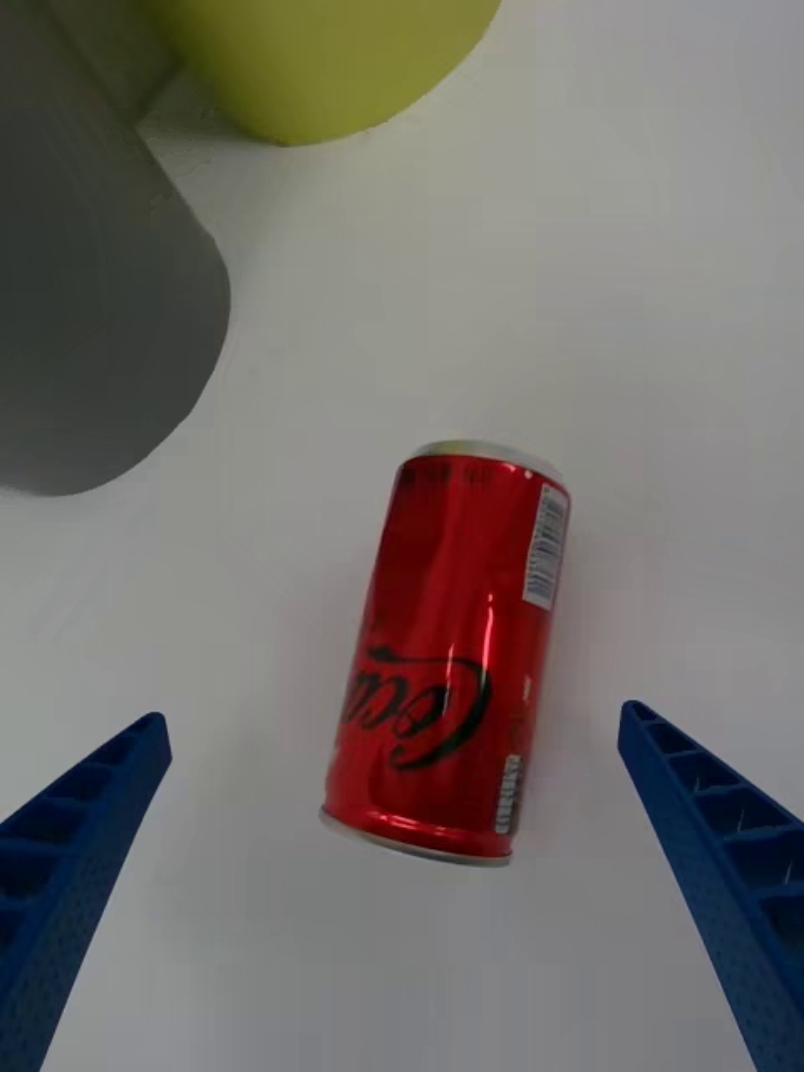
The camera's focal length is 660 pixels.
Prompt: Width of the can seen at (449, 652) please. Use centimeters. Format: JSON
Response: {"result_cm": 4.9}

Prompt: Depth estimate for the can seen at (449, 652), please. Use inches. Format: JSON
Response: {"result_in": 6.3}

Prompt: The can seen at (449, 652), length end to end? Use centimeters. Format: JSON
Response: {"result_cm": 10.2}

